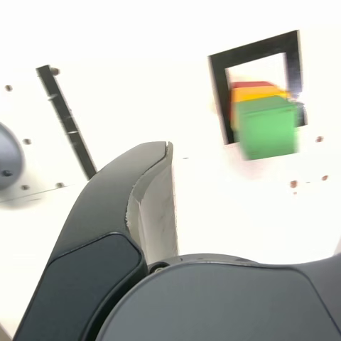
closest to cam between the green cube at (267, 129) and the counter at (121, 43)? The green cube.
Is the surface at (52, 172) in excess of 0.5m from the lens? No.
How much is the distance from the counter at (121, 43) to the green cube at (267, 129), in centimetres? 18.9cm.
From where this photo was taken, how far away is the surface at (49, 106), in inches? 13.1in.
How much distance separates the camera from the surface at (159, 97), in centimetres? 32.3cm.
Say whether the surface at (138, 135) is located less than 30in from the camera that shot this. Yes.
